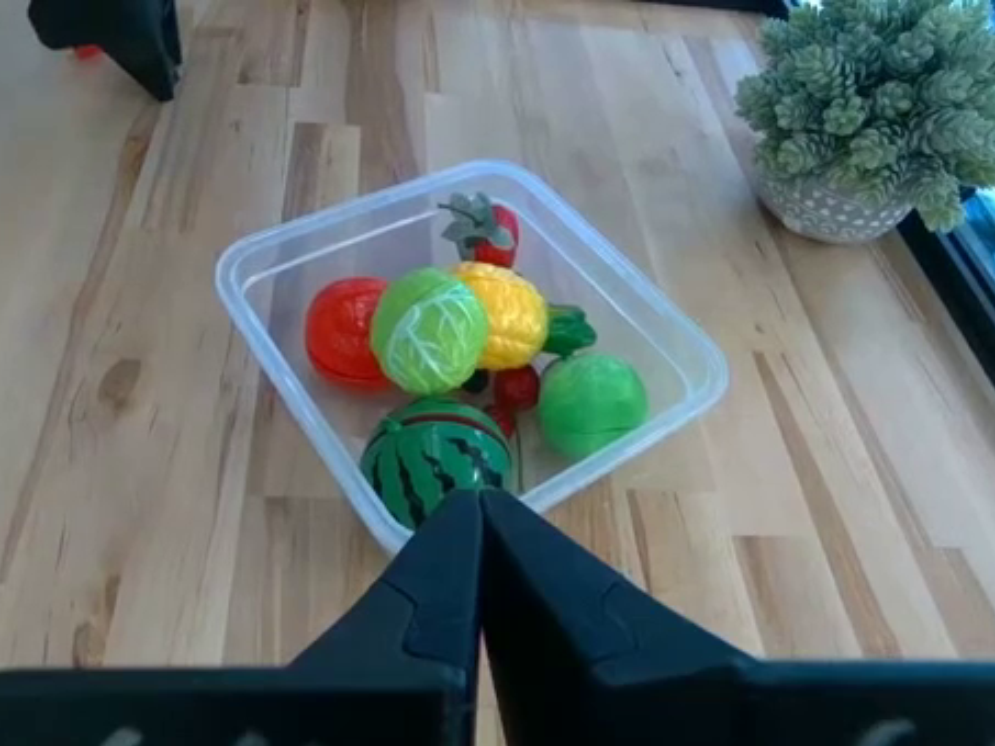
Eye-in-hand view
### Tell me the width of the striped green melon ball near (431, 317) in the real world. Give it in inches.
1.8

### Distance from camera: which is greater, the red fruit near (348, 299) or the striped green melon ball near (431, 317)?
red fruit

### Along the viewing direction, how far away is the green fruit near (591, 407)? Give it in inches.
12.7

